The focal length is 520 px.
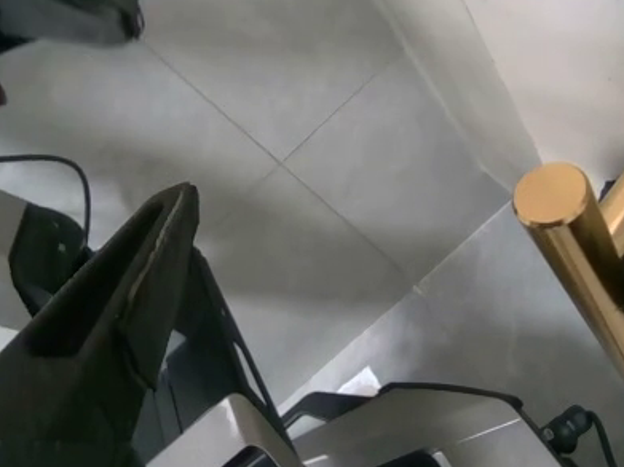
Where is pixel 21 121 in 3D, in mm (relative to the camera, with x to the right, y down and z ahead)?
(-344, -134, 643)

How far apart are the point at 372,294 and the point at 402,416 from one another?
0.320 meters

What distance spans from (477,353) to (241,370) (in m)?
0.452

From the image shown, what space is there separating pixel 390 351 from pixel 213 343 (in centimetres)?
48.6

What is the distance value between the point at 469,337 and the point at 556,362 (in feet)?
0.459

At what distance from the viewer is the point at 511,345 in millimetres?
761

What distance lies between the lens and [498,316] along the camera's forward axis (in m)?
0.792

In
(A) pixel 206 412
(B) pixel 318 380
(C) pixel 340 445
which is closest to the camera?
(A) pixel 206 412

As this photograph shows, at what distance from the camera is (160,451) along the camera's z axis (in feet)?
1.489

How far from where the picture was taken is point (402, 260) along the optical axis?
88.2cm

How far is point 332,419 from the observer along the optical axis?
2.201ft

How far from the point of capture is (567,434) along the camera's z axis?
20.03 inches

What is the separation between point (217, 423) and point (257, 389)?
0.059 meters

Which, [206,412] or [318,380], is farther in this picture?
[318,380]

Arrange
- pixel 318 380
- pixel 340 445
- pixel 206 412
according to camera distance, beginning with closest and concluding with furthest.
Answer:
pixel 206 412
pixel 340 445
pixel 318 380

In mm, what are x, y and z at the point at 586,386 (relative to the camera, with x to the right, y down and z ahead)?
(371, 208, 673)

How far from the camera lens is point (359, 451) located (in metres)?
0.616

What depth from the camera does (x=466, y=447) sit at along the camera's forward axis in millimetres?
553

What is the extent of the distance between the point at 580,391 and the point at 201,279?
519 mm

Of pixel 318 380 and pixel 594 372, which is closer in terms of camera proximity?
pixel 594 372

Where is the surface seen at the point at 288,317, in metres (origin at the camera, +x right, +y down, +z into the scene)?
(-0.039, 0.145, 0.907)

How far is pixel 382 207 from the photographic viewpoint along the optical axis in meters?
0.811
